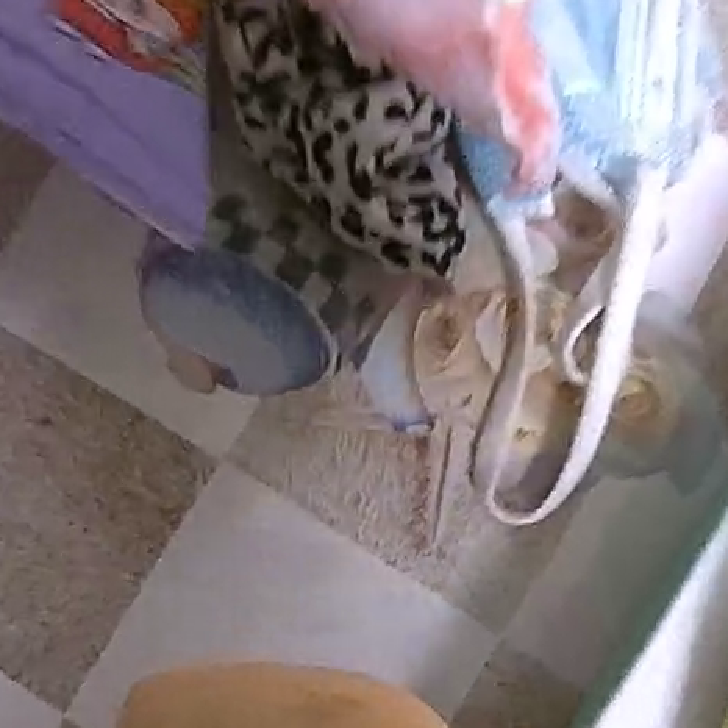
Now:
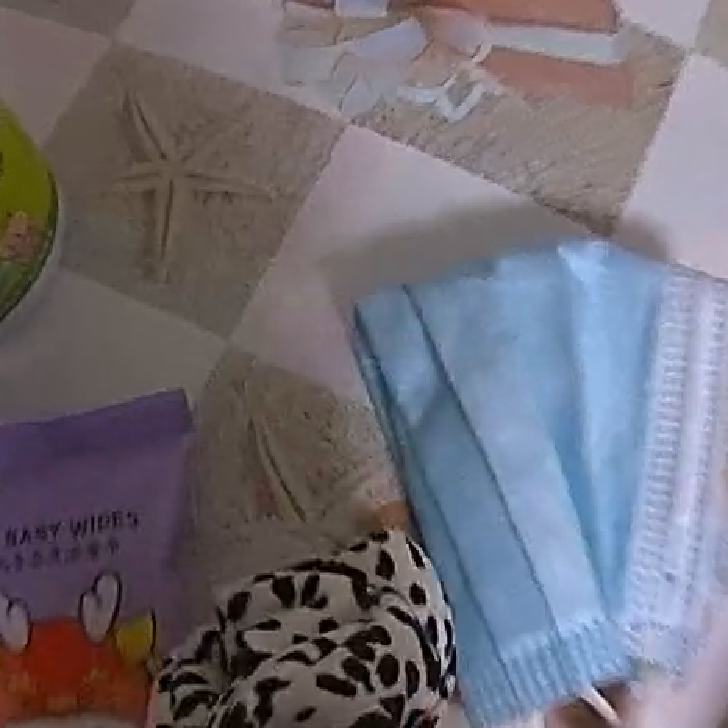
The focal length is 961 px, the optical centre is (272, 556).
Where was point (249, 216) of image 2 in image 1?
out of view
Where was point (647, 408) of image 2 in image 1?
out of view
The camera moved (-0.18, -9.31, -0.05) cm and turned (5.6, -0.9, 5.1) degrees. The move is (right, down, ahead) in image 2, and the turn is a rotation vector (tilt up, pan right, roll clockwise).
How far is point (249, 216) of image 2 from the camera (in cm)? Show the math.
In image 1: out of view, so can't triangulate
Depth ≈ 21.2 cm
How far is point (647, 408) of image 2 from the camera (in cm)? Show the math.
In image 1: out of view, so can't triangulate
Depth ≈ 17.8 cm
